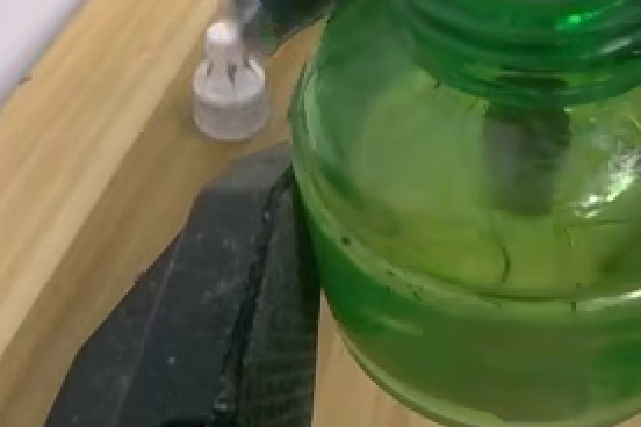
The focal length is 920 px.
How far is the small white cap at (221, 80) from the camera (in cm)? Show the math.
Actual size: about 2.5 cm
Opposite edges: (193, 80), (265, 80)
Size in pixels = 265 - 193 = 72 px
Distance from the camera = focal length * actual size / size in pixels = 920 * 2.5 / 72 = 31.9 cm
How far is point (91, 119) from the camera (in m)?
0.33
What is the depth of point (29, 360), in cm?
25.8
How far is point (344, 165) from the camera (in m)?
0.07
